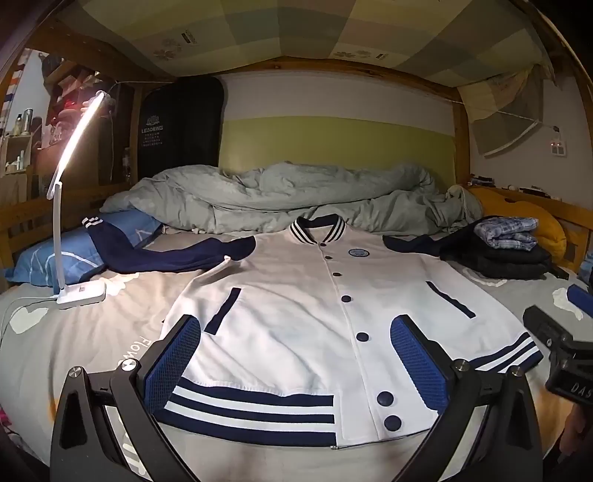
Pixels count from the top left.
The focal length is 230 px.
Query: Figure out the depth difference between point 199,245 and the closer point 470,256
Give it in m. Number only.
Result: 0.189
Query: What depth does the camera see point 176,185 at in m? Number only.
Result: 0.835
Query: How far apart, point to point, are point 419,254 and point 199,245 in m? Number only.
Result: 0.647
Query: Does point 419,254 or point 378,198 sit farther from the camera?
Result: point 378,198
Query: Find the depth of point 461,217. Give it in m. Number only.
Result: 0.854
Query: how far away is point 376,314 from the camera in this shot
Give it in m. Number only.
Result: 0.339
